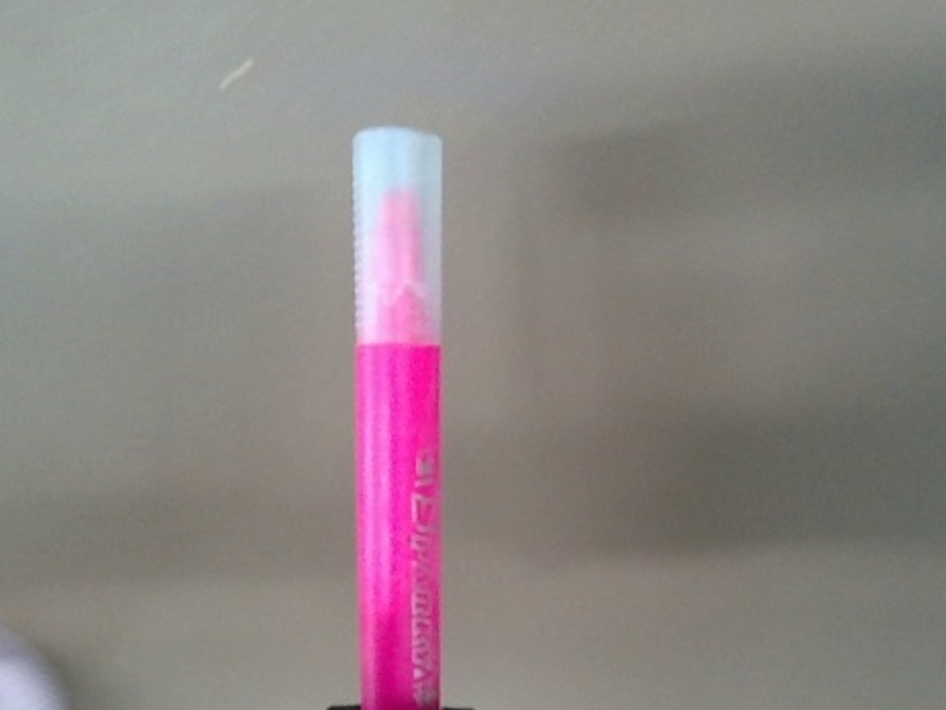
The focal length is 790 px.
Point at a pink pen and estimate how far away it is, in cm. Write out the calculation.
Position in the image: (396, 162)
Edge pixels: (357, 492), (439, 492)
Span in pixels = 439 - 357 = 82 px
Actual span ≈ 1.5 cm
Depth = focal length · actual span / span in pixels = 790 · 1.5 / 82 = 14.5 cm
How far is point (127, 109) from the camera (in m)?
0.22
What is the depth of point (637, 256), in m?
0.22
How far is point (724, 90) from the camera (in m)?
0.20
